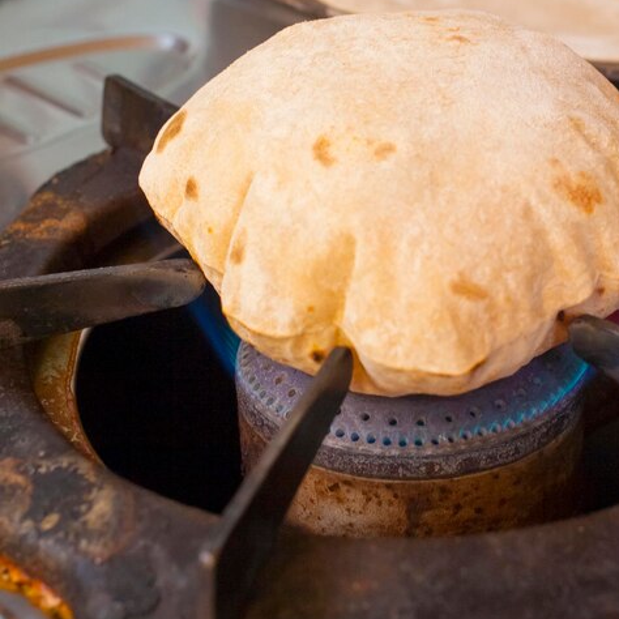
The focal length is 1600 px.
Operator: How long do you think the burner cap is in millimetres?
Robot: 91 millimetres
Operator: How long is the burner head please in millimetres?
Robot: 94 millimetres
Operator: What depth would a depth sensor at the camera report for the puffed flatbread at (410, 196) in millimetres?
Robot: 403 millimetres
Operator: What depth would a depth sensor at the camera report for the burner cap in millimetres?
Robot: 443 millimetres
